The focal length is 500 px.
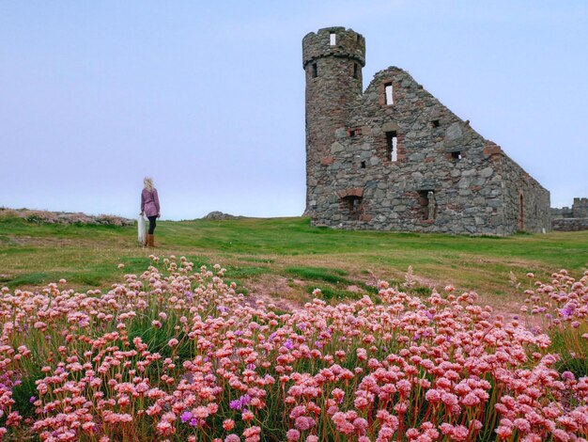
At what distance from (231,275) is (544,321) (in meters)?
6.33

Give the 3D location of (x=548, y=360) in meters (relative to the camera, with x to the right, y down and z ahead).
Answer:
(1.84, 1.01, 3.59)

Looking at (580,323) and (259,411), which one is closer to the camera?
(259,411)

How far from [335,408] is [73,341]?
2.85m

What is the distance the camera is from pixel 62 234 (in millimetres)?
20016

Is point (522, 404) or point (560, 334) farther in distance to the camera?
point (560, 334)

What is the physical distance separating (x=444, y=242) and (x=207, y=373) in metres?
21.9

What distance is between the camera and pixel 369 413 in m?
3.18

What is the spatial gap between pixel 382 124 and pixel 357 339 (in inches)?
1013

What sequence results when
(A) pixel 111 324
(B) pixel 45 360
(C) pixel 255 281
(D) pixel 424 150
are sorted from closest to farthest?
(B) pixel 45 360
(A) pixel 111 324
(C) pixel 255 281
(D) pixel 424 150

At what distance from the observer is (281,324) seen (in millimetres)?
6840

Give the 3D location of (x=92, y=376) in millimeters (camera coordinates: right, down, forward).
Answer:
(-1553, 1198, 3834)

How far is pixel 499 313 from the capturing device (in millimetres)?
9688

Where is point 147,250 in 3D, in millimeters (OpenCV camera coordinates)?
(-4840, 974, 16375)

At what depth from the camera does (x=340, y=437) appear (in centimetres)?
322

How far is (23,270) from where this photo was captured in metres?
11.4

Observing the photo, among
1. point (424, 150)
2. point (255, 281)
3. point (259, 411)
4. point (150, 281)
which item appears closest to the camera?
point (259, 411)

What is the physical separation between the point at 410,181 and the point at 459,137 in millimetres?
3547

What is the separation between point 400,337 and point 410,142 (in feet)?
82.6

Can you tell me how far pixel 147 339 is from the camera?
4992 mm

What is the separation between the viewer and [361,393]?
2.96 metres

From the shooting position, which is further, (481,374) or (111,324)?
(111,324)

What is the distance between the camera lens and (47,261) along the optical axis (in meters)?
12.9
